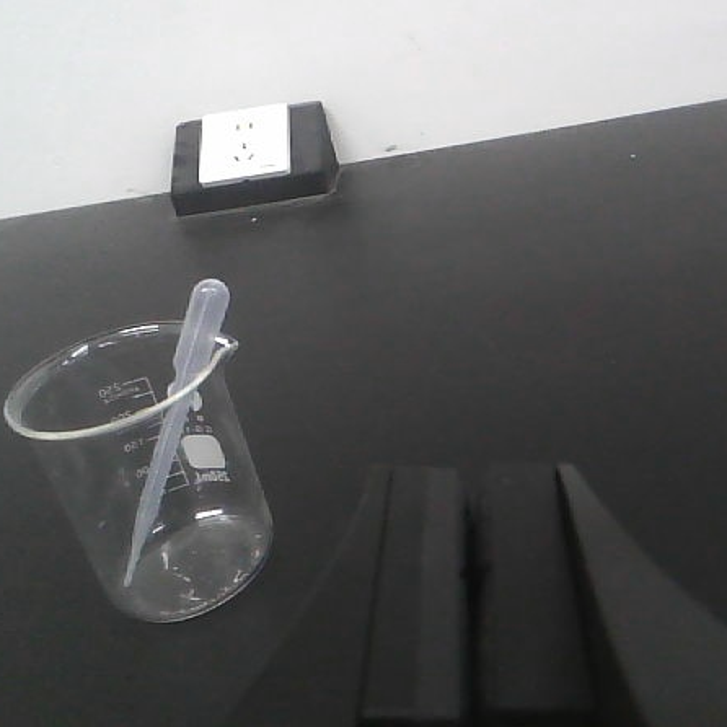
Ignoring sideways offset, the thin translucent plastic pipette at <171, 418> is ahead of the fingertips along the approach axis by 15.2 cm.
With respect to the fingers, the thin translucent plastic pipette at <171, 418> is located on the left.
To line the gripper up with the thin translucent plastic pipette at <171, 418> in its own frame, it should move 10.4 cm left and 6.6 cm down.
